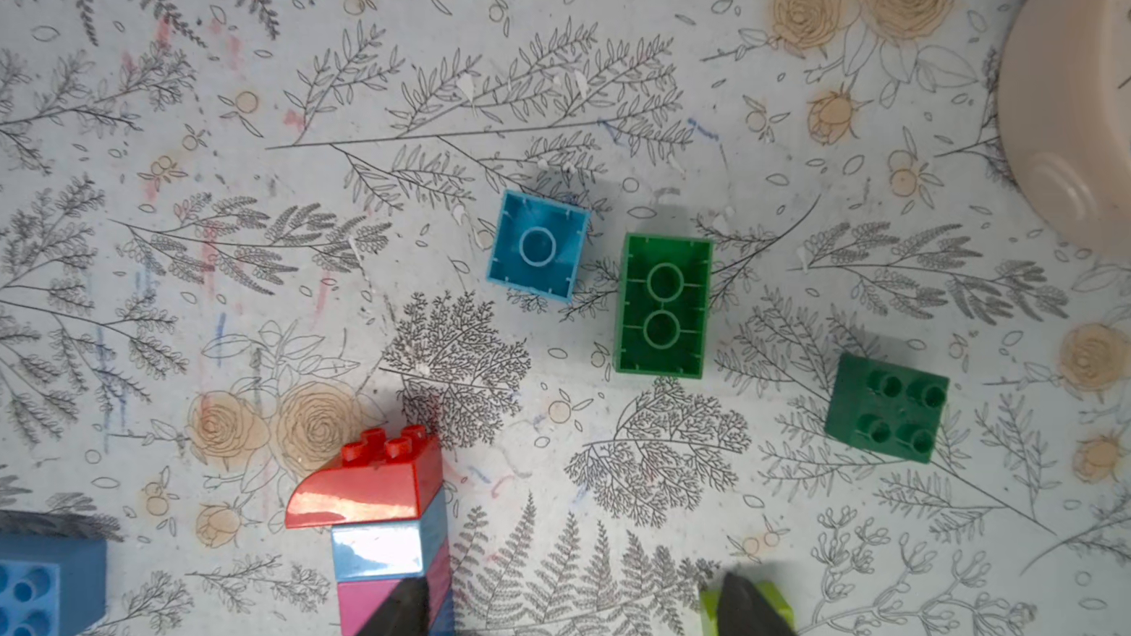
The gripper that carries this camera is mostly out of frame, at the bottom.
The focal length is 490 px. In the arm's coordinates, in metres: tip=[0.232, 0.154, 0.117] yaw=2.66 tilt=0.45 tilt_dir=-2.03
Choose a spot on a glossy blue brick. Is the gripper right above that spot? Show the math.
Glossy blue brick: pixel (538, 241)
Going straight down, the gripper lands at: (578, 454)
Offset right in the picture ≈ -0.014 m
Offset up in the picture ≈ 0.078 m
Picture right, in the arm's axes = (cos(yaw), sin(yaw)) = (cos(2.66), sin(2.66)) = (-0.886, 0.463)
Picture up, in the arm's axes = (-sin(yaw), cos(yaw)) = (-0.463, -0.886)
Move = offset right × picture right + offset up × picture up = -0.014 × (-0.886, 0.463) + 0.078 × (-0.463, -0.886) = (-0.024, -0.076) m
Target = tip + move = (0.232, 0.154) + (-0.024, -0.076) = (0.208, 0.078) m
Length of the move = √((-0.024)² + (-0.076)²) = 0.080 m
Lined up (within 0.02 m)? 0.080 ≥ 0.02, so no
